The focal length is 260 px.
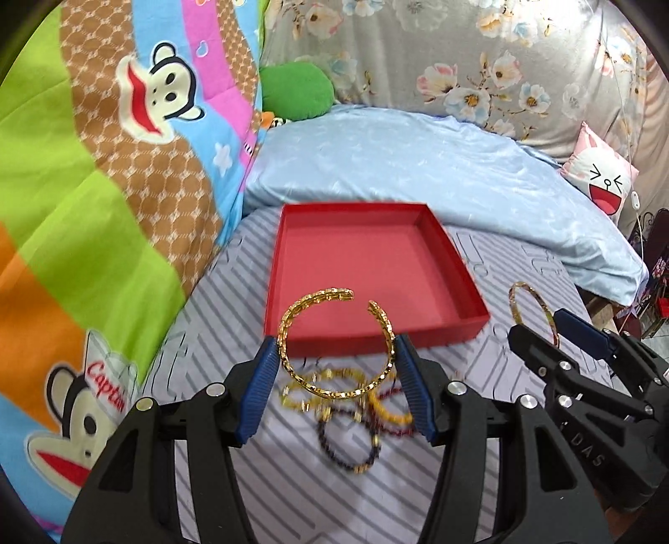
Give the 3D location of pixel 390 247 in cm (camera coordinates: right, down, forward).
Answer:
(8.9, -4.0, 39.8)

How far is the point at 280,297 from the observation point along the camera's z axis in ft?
1.06

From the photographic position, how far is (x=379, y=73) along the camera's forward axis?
843 mm

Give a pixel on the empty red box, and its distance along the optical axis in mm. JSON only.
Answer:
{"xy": [372, 255], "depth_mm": 383}

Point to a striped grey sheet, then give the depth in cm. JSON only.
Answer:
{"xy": [209, 347], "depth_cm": 26.7}

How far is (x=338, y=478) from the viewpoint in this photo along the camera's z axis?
0.18 meters

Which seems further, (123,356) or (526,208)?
(526,208)

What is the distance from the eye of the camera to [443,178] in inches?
20.53

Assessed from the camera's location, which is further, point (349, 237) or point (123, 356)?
point (349, 237)

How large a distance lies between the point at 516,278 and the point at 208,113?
24.27 inches

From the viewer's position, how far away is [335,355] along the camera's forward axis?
0.26 metres

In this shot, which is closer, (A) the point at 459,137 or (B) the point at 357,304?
(B) the point at 357,304

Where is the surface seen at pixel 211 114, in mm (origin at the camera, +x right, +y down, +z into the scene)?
(-228, -294, 373)

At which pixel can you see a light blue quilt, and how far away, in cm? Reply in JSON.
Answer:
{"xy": [418, 168], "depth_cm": 55.4}

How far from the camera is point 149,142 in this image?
10.15 inches

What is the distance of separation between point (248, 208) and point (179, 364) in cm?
34.3

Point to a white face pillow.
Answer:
(602,184)

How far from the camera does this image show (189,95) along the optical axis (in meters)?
0.33

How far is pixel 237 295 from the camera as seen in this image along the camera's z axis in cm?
32.3

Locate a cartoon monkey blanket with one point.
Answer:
[105, 147]

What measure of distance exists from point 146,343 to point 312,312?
218mm

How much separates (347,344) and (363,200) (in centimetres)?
29.3

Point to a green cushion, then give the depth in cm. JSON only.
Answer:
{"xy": [299, 90], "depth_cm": 80.0}
